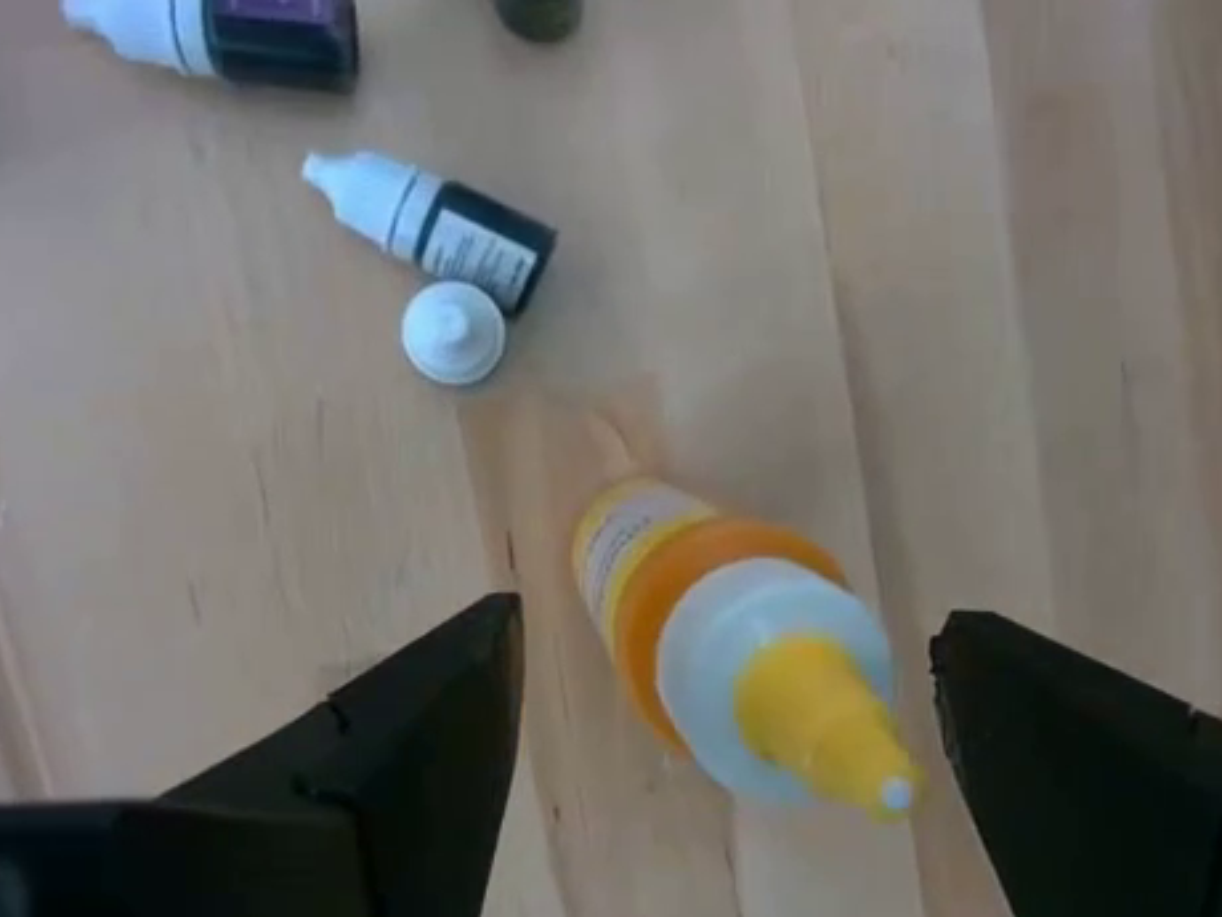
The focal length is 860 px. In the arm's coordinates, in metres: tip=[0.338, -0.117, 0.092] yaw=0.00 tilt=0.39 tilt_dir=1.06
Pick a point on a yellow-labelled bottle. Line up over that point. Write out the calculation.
Yellow-labelled bottle: pixel (739, 628)
Where the gripper would land: (740, 636)
Offset right in the picture: about -0.002 m
Offset up in the picture: about 0.003 m
Picture right, in the arm's axes = (cos(yaw), sin(yaw)) = (cos(0.00), sin(0.00)) = (1.000, 0.000)
Picture up, in the arm's axes = (-sin(yaw), cos(yaw)) = (0.000, 1.000)
Move = offset right * picture right + offset up * picture up = -0.002 * (1.000, 0.000) + 0.003 * (0.000, 1.000) = (-0.002, 0.003) m
New position = tip + move = (0.338, -0.117) + (-0.002, 0.003) = (0.336, -0.114) m
Distance to move = sqrt((-0.002)^2 + 0.003^2) = 0.004 m
Already lined up (within 0.02 m)? 0.004 < 0.02, so yes
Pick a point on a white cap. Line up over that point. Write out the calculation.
White cap: pixel (455, 322)
Where the gripper would land: (740, 636)
Offset right in the picture: about -0.036 m
Offset up in the picture: about 0.046 m
Picture right, in the arm's axes = (cos(yaw), sin(yaw)) = (cos(0.00), sin(0.00)) = (1.000, 0.000)
Picture up, in the arm's axes = (-sin(yaw), cos(yaw)) = (0.000, 1.000)
Move = offset right * picture right + offset up * picture up = -0.036 * (1.000, 0.000) + 0.046 * (0.000, 1.000) = (-0.036, 0.046) m
New position = tip + move = (0.338, -0.117) + (-0.036, 0.046) = (0.302, -0.071) m
Distance to move = sqrt((-0.036)^2 + 0.046^2) = 0.058 m
Already lined up (within 0.02 m)? 0.058 >= 0.02, so no
